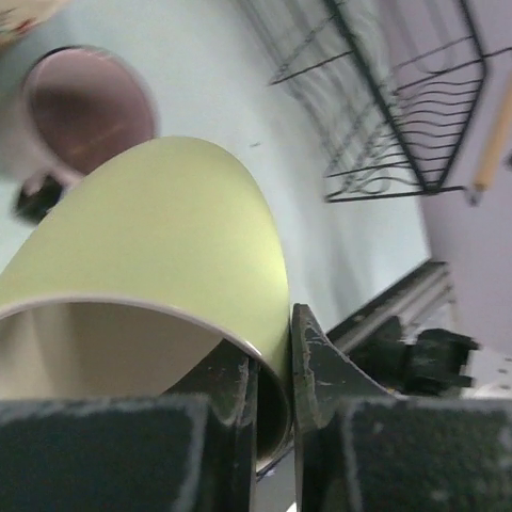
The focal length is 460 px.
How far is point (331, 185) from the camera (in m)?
0.625
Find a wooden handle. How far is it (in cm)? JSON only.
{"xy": [491, 154], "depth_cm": 53.0}
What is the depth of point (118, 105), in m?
0.340
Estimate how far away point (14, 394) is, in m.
0.121
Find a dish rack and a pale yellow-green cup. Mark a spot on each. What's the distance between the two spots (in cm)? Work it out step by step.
Dish rack: at (384, 104), depth ≈ 46.2 cm
Pale yellow-green cup: at (143, 277), depth ≈ 9.1 cm
Difference in the image plane ≈ 20.3 cm
Depth difference = 46.2 − 9.1 = 37.1 cm
Total distance = √(difference in the image plane² + depth difference²) = √(20.3² + 37.1²) = 42.3 cm
